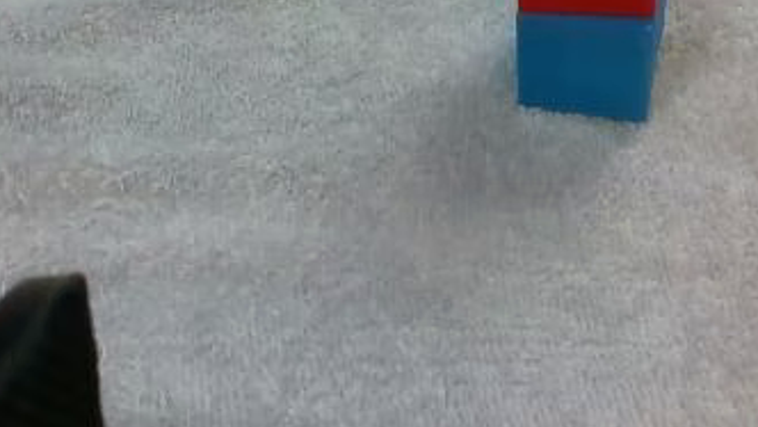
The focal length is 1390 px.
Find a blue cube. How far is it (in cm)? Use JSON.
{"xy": [581, 65], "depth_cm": 40.8}
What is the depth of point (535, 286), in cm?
38.1
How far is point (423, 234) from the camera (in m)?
0.396
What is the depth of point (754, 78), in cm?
42.6
